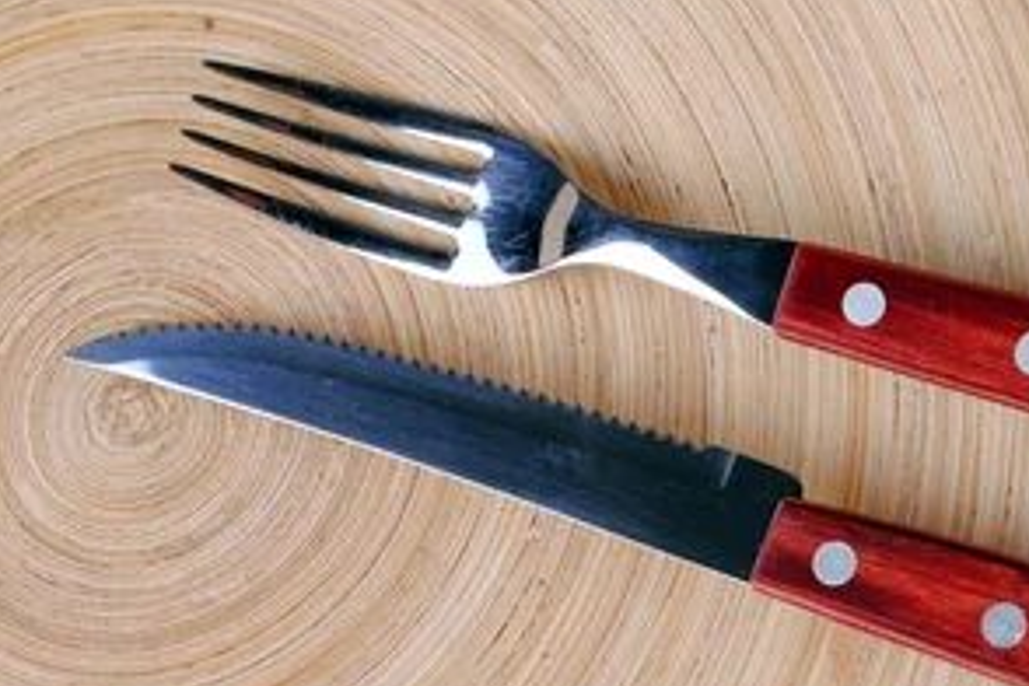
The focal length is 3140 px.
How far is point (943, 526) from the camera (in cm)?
47.7
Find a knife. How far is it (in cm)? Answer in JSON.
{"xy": [838, 568], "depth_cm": 46.4}
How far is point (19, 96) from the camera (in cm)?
48.2
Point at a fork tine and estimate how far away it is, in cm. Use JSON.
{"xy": [348, 145], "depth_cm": 48.0}
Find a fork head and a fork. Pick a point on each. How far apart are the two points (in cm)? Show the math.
Fork head: at (470, 204), depth ≈ 47.7 cm
Fork: at (848, 306), depth ≈ 46.9 cm
Gap across the image ≈ 6.0 cm
Depth gap = 47.7 - 46.9 = 0.8 cm
Straight-line distance = √(gap across the image² + depth gap²) = √(6.0² + 0.8²) = 6.1 cm
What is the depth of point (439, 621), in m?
0.479
